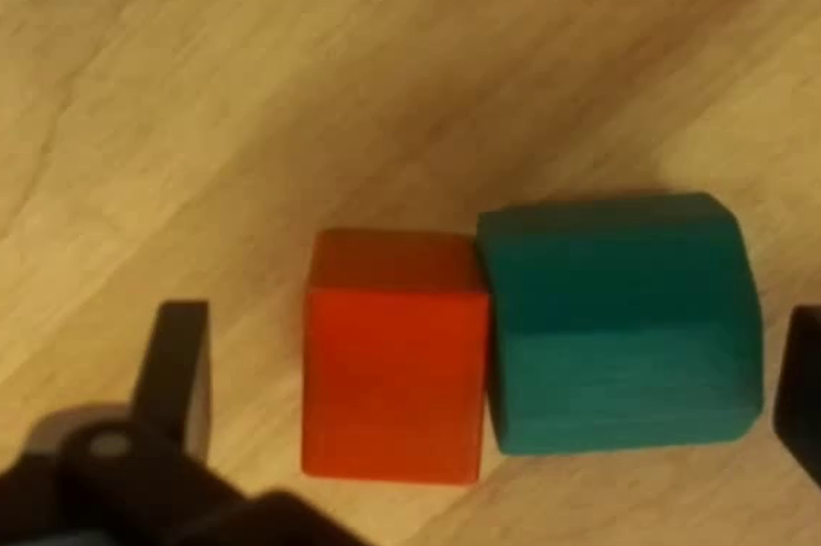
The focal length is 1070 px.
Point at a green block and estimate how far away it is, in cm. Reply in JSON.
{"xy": [623, 286], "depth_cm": 15.8}
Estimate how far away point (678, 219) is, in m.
0.166
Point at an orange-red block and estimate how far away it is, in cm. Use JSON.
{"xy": [396, 330], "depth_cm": 16.0}
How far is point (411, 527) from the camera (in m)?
0.208
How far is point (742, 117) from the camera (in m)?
0.181
